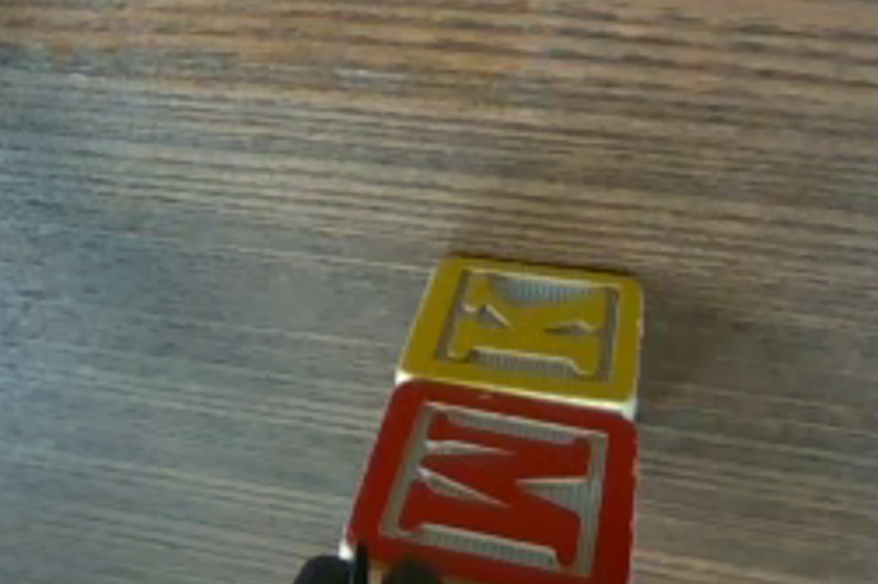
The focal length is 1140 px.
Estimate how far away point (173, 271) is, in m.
0.183
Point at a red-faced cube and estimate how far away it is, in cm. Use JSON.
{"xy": [501, 473], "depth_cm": 12.3}
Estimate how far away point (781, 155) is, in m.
0.149
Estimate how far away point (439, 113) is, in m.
0.159
